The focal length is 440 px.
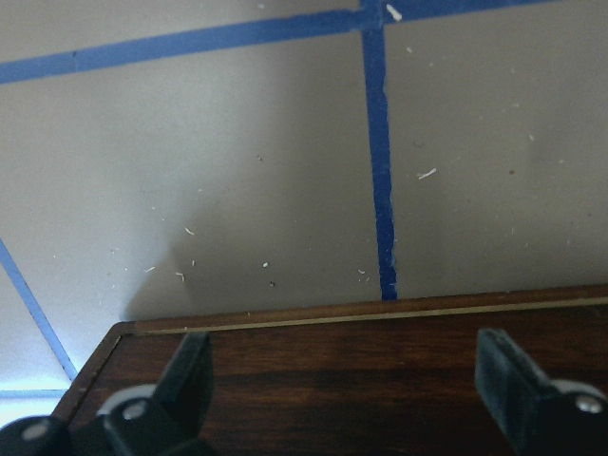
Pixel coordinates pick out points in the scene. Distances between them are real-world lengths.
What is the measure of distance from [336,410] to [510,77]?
17.4 cm

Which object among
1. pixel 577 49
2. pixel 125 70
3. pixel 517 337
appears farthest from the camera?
pixel 517 337

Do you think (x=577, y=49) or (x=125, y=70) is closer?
(x=577, y=49)

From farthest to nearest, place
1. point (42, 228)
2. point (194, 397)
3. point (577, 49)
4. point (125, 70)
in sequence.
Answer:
point (42, 228) > point (125, 70) > point (577, 49) > point (194, 397)

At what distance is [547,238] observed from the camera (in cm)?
23.8

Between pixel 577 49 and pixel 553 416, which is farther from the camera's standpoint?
pixel 577 49

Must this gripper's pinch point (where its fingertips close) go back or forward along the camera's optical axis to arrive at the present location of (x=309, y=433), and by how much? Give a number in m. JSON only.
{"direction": "forward", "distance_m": 0.044}

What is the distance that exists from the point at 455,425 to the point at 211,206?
0.164 m

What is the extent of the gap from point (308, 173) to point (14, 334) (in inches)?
9.77

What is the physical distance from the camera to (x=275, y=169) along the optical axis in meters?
0.232

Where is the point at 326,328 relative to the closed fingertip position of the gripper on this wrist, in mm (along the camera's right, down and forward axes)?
(-3, 20, 98)

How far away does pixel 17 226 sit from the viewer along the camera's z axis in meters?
0.265

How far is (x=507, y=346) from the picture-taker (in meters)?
0.125

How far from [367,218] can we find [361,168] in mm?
30

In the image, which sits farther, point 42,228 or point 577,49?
point 42,228

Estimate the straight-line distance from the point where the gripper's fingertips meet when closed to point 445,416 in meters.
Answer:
0.084

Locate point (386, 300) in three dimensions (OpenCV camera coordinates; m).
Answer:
(0.045, 0.045, 0.269)

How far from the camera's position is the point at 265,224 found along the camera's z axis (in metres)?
0.250

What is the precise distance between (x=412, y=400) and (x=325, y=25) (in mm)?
178

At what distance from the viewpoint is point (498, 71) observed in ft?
0.650

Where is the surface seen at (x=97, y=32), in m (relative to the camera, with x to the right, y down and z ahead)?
(-0.099, -0.090, 0.205)

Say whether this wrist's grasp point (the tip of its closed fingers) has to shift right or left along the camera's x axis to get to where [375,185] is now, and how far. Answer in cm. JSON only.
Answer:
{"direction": "right", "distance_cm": 2.2}

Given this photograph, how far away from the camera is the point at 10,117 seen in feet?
0.754

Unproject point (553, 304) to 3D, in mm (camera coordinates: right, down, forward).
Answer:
(135, 43, 247)

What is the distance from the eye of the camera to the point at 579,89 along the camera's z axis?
19.9cm

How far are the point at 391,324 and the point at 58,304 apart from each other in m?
0.218

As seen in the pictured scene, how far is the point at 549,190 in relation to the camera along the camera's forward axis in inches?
8.83
